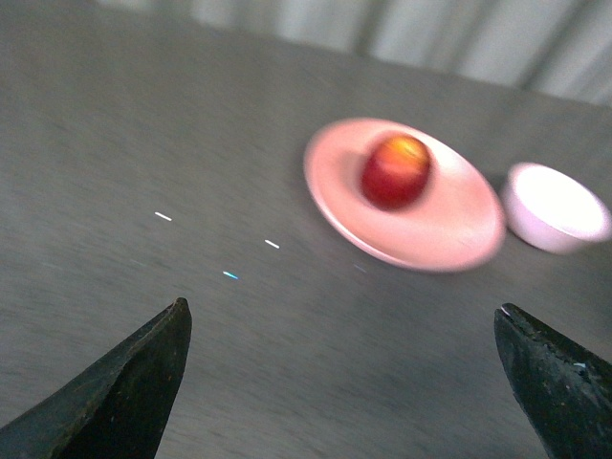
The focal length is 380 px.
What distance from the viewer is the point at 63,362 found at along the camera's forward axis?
0.854 feet

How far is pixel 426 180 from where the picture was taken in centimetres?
38.2

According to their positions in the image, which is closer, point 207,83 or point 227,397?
point 227,397

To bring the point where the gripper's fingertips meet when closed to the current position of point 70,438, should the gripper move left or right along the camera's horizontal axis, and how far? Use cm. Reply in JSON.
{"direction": "left", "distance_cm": 4.5}

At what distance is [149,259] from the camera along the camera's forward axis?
0.325 metres

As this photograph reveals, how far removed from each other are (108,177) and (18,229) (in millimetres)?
90

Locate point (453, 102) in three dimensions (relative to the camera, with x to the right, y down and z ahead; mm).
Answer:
(246, -219, 629)

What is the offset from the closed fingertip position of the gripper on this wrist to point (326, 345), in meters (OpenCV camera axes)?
(0.008, 0.069, 0.210)

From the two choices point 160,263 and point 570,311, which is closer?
point 160,263

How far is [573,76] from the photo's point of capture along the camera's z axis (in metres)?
0.735

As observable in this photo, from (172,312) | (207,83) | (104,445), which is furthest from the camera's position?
(207,83)

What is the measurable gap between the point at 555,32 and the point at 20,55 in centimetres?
82.8

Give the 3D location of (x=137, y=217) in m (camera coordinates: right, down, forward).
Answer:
(-0.155, -0.016, 0.350)

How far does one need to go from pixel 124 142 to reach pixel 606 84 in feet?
2.905

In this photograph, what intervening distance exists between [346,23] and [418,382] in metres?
0.582

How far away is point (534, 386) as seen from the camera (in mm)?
85

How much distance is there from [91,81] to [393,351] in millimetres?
467

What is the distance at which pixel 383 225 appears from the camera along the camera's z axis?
0.408 m

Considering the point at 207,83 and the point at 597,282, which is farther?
the point at 207,83

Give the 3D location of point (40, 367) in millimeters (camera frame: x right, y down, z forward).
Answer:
(-179, 90, 256)

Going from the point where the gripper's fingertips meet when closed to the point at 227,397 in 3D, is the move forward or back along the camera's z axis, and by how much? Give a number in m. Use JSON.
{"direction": "forward", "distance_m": 0.169}

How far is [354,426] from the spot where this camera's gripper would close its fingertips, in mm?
213

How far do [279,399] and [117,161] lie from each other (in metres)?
0.285

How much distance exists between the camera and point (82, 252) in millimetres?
315

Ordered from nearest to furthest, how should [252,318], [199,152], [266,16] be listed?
1. [252,318]
2. [199,152]
3. [266,16]

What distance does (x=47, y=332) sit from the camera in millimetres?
271

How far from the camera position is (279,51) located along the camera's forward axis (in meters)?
0.621
